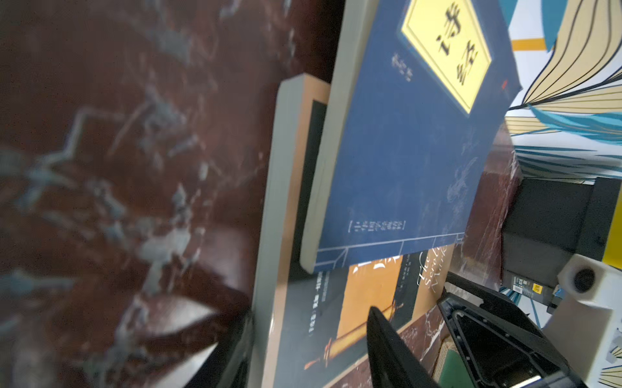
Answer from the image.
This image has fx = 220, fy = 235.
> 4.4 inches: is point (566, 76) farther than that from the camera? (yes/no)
Yes.
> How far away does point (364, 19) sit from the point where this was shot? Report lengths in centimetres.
I'd estimate 7 centimetres.
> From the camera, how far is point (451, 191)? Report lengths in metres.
Estimated at 0.15 metres.
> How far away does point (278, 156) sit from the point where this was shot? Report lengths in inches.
Maybe 3 inches.
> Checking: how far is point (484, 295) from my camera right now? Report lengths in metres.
0.22 metres.
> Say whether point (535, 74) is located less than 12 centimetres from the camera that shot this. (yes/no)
No.
